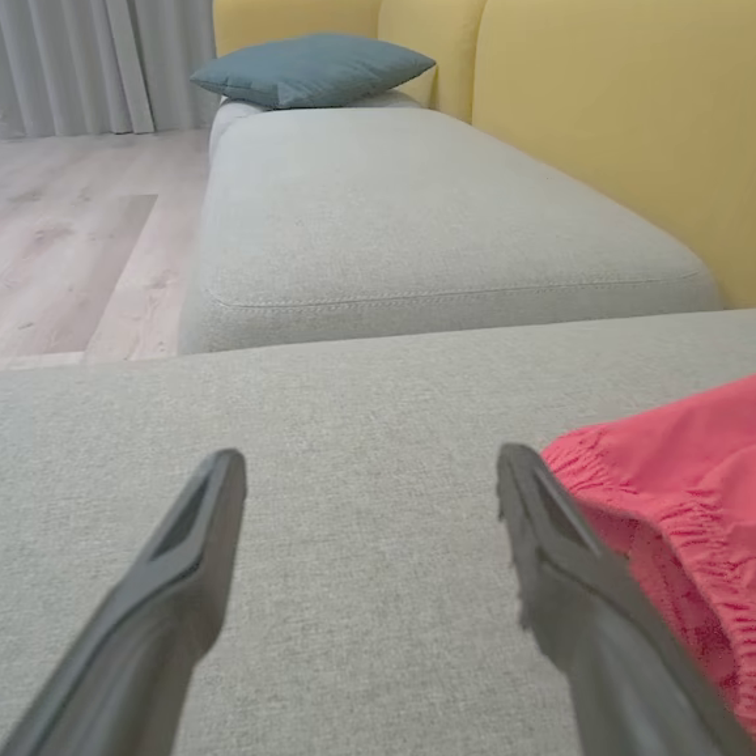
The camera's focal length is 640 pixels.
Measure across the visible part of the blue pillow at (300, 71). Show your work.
True span ≈ 65.1 cm
Edges: (191, 76), (434, 65)
Span in the image = √((434 - 191)² + (76 - 65)²) = 243 px
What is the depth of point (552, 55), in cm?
108.3
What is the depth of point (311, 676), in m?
0.208
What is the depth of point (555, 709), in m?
0.197
